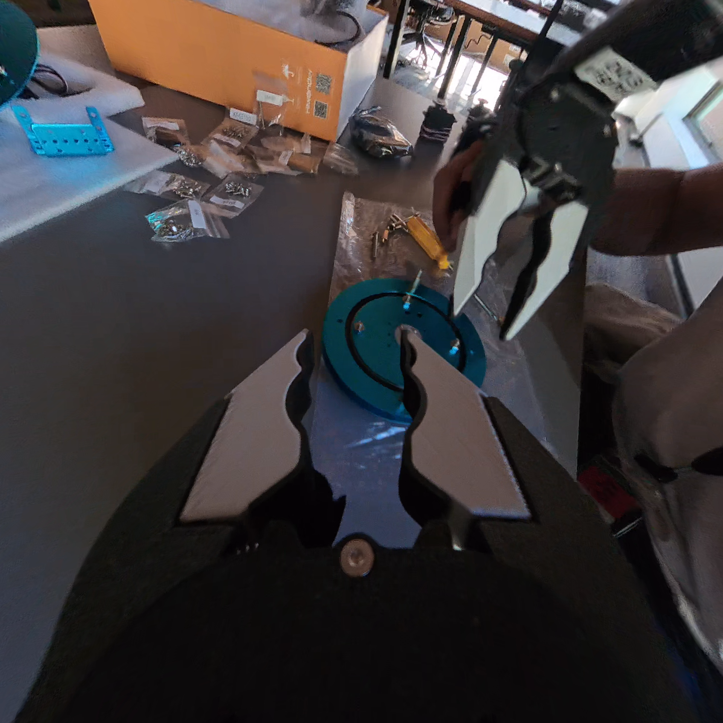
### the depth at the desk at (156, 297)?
about 21.8 cm

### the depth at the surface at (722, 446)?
about 26.8 cm

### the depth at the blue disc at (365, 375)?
about 19.7 cm

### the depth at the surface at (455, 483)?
about 6.8 cm

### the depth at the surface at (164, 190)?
about 27.6 cm

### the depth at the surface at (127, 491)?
about 15.5 cm

